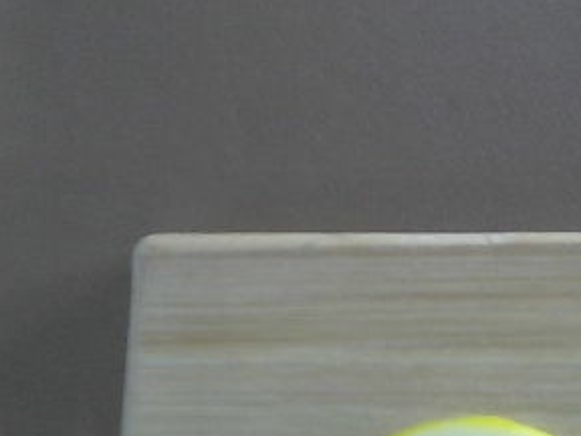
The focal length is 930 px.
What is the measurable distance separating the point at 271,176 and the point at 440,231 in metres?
0.036

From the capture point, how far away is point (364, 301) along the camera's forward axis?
16.9 centimetres

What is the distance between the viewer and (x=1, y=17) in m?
0.204

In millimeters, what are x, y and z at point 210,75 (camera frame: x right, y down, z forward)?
(-16, -30, 195)

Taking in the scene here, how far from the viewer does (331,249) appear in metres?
0.171

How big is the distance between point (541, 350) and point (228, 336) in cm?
5.6

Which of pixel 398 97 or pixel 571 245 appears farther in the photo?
pixel 398 97

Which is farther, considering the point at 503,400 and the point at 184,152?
the point at 184,152

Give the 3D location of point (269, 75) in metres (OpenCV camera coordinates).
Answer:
(-0.004, -0.029, 0.193)

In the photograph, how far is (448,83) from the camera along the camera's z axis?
186 mm

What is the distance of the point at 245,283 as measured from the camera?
173 mm

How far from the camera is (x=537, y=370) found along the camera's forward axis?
0.534ft

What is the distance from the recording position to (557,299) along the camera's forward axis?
16.3 cm

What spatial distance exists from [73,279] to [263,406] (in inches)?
1.99

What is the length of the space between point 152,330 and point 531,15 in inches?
3.79

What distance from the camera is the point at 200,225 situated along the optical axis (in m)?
0.192

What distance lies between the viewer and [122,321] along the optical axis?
19.3 centimetres

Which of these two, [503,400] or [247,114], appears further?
[247,114]

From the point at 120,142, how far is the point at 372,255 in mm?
61

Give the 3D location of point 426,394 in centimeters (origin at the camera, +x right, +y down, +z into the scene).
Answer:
(2.4, 3.1, 16.6)

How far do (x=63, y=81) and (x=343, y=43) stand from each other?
0.059 m
